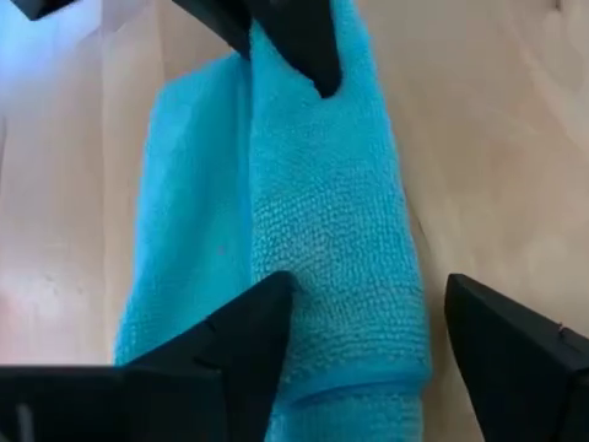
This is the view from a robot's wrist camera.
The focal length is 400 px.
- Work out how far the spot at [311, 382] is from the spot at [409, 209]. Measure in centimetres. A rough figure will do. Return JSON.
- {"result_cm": 6}
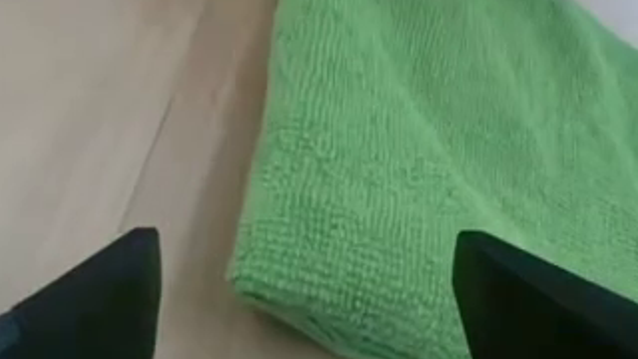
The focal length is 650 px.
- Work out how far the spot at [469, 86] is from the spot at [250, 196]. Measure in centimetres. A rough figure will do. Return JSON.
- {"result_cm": 9}
